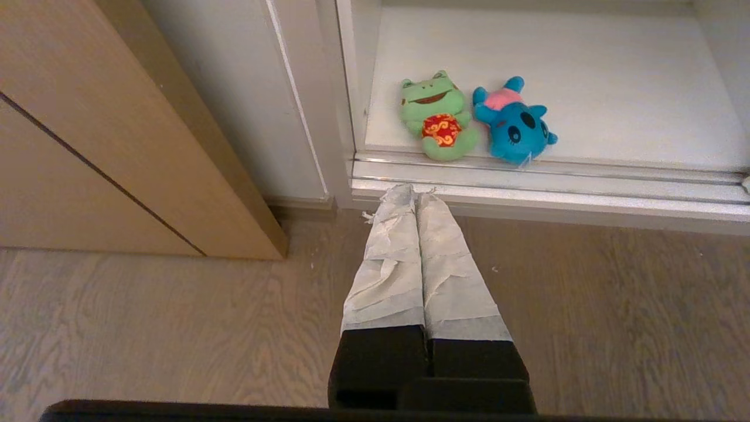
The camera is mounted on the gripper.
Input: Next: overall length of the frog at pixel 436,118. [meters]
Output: Approximately 0.167 m.
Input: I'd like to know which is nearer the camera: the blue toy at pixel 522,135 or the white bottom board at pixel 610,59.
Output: The blue toy.
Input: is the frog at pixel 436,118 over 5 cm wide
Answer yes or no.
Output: yes
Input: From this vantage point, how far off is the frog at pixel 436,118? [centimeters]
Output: It's 71.8 cm away.
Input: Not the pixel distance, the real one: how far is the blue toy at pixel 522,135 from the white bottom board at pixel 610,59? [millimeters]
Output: Just about 396 mm.
